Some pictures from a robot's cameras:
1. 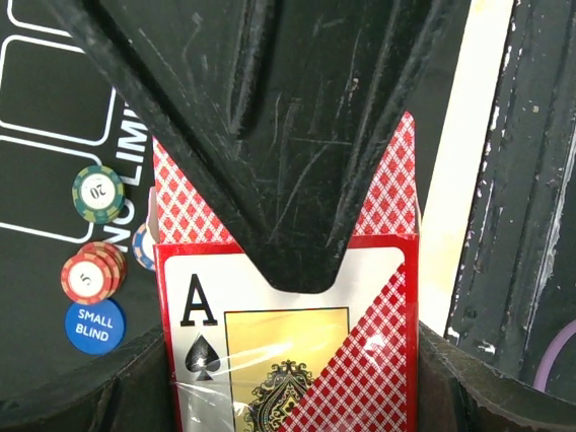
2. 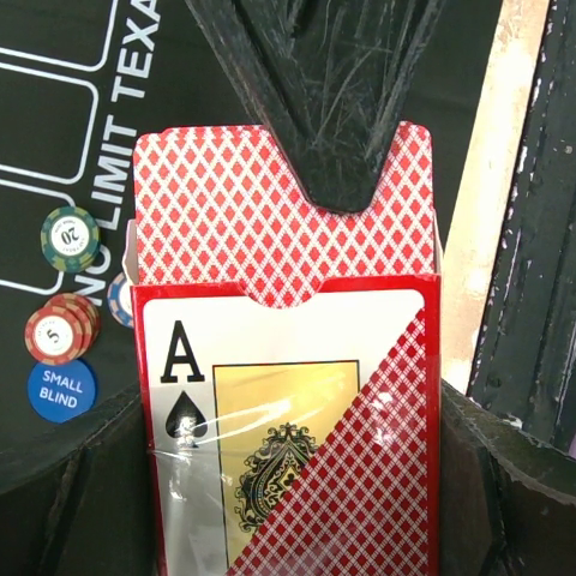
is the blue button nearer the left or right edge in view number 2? left
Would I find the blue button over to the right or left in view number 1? left
